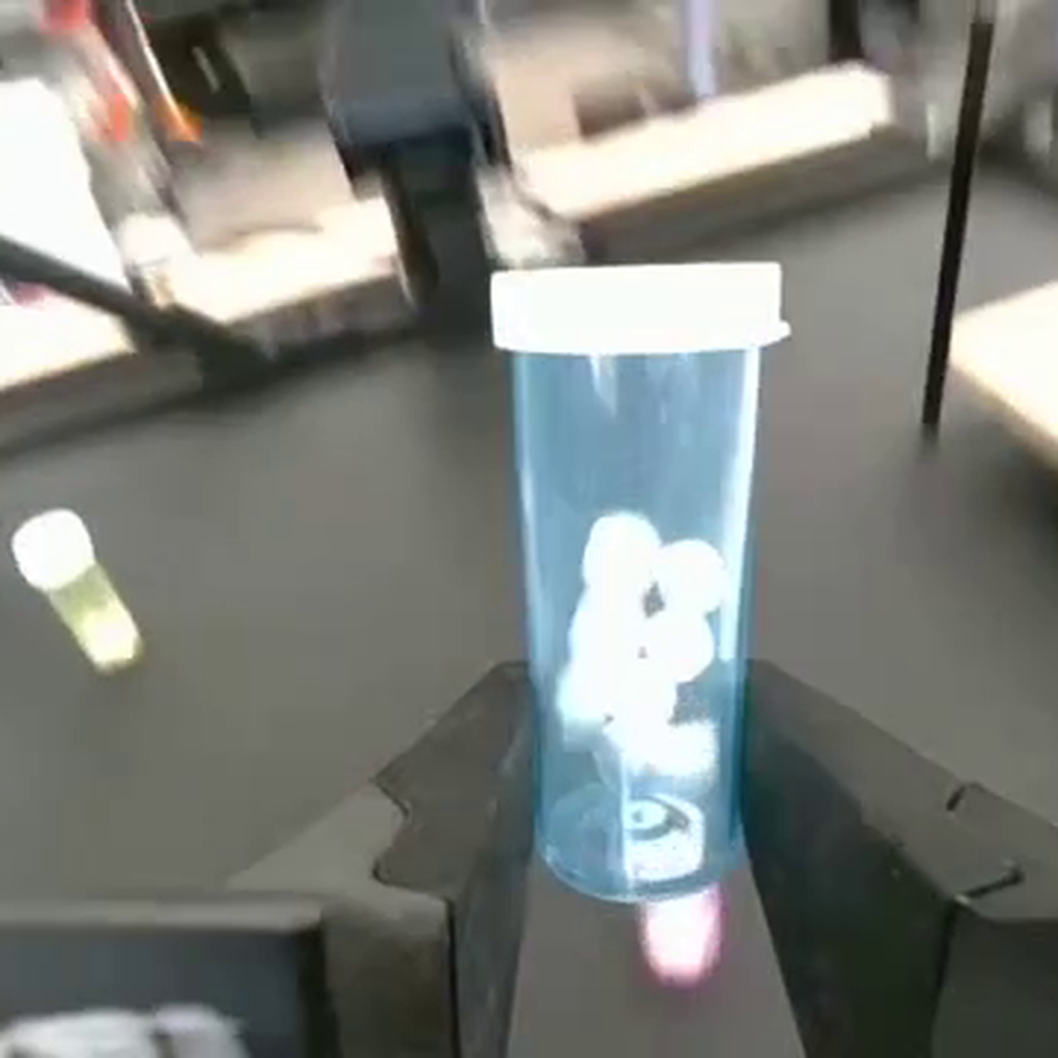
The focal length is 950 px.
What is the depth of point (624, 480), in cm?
8.7
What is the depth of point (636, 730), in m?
0.09
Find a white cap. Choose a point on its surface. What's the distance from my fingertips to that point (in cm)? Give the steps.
Where the fingertips would meet: at (628, 695), depth ≈ 10.9 cm
White cap: at (627, 310), depth ≈ 8.2 cm
Ahead = object depth − fingertip depth = 8.2 − 10.9 = -2.7 cm
Right of the fingertips ≈ -0.3 cm
Down from the fingertips ≈ -3.8 cm
Distance = √(ahead² + right² + down²) = √((-2.7)² + (-0.3)² + (-3.8)²) = 4.7 cm
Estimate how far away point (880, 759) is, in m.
0.08
